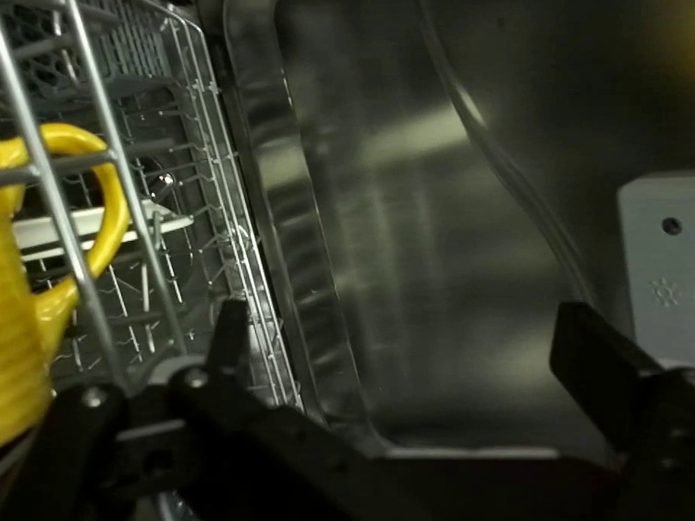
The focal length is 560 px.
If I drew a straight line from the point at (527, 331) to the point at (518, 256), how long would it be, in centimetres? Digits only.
8.4
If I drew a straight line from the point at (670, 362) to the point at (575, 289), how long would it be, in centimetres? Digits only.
6.4
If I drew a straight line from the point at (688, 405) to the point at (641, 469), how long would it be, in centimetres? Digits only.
3.1
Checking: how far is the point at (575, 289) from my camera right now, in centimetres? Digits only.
33.3
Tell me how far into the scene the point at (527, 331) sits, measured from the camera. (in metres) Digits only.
0.615
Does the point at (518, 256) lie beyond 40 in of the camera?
nope
